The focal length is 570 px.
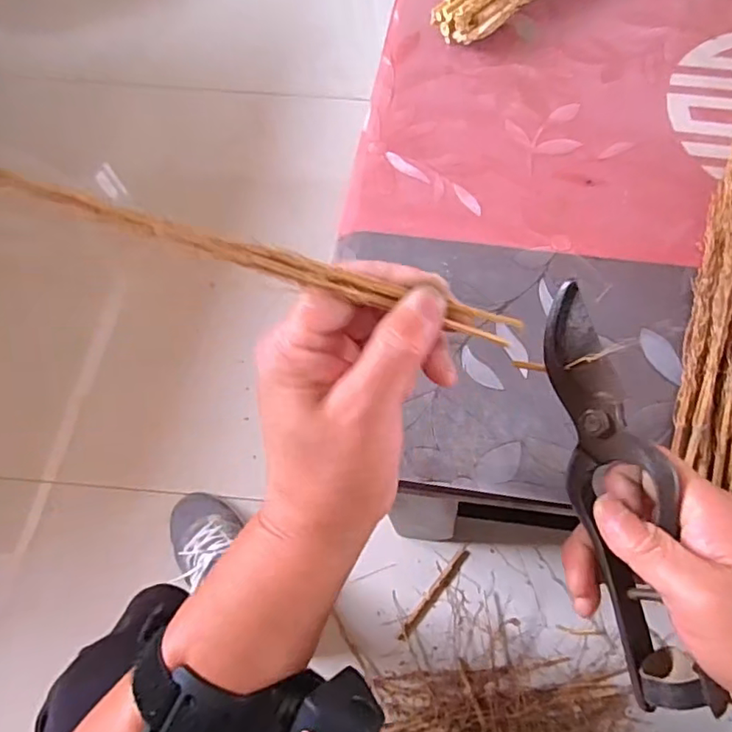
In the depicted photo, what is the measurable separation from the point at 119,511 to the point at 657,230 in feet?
6.40

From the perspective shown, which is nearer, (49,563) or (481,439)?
(481,439)

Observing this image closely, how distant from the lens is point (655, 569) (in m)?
0.21

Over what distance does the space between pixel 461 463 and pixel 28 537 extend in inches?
68.23

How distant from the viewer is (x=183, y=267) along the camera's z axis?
2.11m

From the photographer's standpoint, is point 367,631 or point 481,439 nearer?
point 481,439

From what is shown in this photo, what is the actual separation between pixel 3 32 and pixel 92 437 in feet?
3.64

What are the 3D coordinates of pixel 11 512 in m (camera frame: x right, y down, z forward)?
(-0.919, 0.387, 1.642)

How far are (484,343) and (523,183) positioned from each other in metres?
0.14

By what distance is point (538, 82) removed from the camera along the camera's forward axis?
1.488 ft

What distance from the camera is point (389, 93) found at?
0.47 meters

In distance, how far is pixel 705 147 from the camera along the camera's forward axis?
41.0 centimetres

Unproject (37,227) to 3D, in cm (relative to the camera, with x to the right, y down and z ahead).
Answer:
(-87.9, -37.6, 170.0)

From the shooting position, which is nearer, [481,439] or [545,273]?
[481,439]

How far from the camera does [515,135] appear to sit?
17.16 inches

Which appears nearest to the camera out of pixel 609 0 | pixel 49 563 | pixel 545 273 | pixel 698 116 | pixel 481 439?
pixel 481 439

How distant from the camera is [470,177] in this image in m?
0.42

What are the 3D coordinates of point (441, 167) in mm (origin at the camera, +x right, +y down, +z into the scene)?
(60, -150, 430)

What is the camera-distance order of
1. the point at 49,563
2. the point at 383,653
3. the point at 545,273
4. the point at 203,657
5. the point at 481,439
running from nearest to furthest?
the point at 203,657, the point at 481,439, the point at 545,273, the point at 383,653, the point at 49,563

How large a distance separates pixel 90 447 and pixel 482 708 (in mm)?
1618

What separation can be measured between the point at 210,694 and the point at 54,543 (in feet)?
5.91

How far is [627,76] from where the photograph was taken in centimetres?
44.9

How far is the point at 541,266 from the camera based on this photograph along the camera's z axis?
384mm
